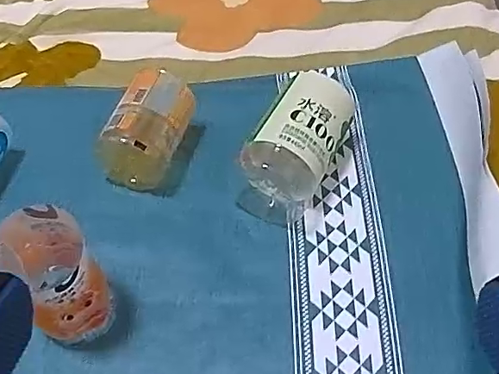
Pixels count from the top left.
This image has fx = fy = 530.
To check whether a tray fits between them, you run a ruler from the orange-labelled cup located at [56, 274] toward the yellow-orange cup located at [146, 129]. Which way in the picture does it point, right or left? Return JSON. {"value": "right"}
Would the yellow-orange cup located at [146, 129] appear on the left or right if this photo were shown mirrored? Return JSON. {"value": "right"}
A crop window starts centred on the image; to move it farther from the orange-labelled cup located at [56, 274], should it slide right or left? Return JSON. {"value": "right"}
